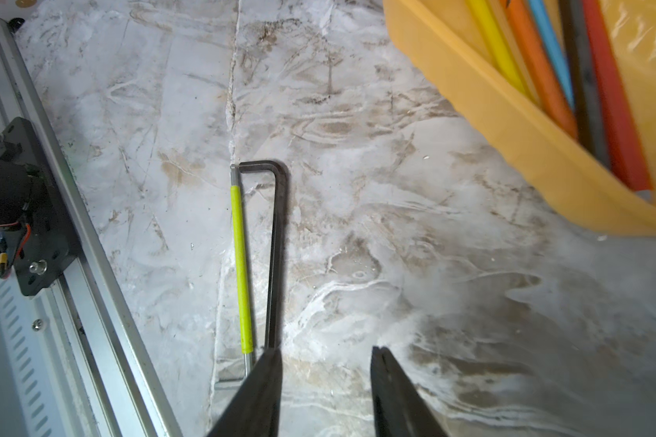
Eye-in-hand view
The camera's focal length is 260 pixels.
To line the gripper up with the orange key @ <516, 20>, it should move 12.7 cm right and 11.6 cm up.
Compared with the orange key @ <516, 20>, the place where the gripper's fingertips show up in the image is lower.
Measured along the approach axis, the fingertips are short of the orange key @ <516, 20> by 15.2 cm.
